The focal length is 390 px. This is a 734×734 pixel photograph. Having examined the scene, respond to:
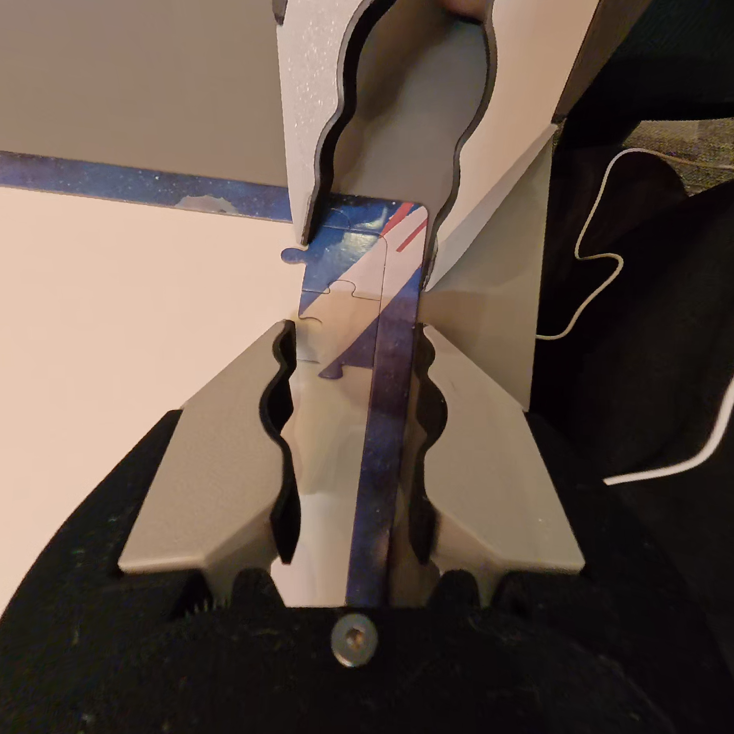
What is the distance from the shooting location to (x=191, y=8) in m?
0.17

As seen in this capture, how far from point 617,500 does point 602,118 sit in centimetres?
27.8

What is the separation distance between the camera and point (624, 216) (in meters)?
0.24

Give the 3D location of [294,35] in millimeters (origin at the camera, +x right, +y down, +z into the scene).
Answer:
(-21, -94, 112)

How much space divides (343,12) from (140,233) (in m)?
0.11

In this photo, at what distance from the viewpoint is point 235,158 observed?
0.16 m

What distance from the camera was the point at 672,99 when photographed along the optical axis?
0.792ft

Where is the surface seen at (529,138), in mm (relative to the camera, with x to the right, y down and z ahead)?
(46, -65, 114)

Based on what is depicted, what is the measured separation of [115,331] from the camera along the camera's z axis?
151 millimetres

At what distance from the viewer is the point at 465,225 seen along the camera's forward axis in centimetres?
13.1

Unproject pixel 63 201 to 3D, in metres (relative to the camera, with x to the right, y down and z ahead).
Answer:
(-0.122, -0.066, 0.158)

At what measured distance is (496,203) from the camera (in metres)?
0.13

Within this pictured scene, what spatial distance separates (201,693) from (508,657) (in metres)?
0.04

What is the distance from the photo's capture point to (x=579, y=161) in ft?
0.85

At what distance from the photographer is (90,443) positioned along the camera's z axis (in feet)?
0.47
